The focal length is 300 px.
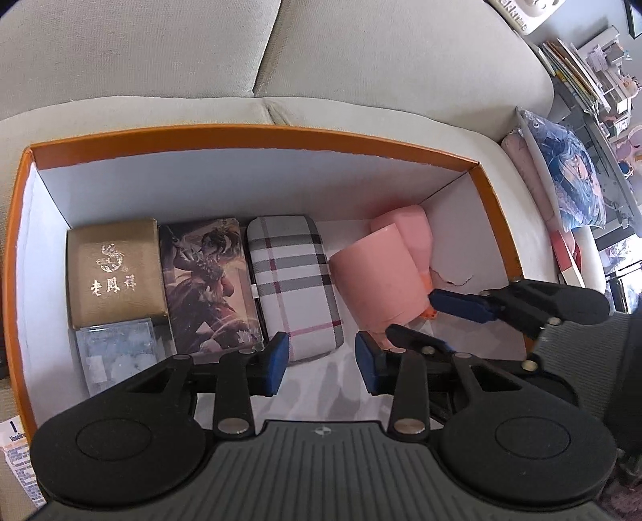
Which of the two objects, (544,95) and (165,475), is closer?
(165,475)

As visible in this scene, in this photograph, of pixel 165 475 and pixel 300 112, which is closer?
pixel 165 475

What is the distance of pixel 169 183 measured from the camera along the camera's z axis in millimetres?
112

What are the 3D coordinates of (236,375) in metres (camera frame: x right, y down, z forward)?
(-0.027, 0.033, 0.082)

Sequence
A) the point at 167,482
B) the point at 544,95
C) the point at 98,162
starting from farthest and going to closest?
the point at 544,95 > the point at 98,162 > the point at 167,482

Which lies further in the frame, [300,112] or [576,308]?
[300,112]

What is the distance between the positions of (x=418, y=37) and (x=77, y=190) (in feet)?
1.369

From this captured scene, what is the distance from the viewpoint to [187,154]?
3.88 inches

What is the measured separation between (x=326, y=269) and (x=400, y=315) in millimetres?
56

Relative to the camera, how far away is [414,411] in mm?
64

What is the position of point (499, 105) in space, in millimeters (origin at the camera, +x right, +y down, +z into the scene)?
(361, -334, 471)

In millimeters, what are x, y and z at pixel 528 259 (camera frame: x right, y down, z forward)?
(320, -11, 390)

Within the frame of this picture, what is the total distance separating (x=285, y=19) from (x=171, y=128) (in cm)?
25.5

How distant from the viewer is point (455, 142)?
1.417 ft

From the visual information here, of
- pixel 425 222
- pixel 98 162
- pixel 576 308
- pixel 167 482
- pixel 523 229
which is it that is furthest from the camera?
pixel 523 229

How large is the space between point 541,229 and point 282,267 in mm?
543

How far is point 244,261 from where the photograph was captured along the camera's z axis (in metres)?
0.162

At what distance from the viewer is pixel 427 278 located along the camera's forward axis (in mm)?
222

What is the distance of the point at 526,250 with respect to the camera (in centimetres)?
39.7

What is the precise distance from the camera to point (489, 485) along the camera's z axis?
0.121 feet

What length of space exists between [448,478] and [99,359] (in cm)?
13.2

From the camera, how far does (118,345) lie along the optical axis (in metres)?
0.103

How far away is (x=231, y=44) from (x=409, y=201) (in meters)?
0.231
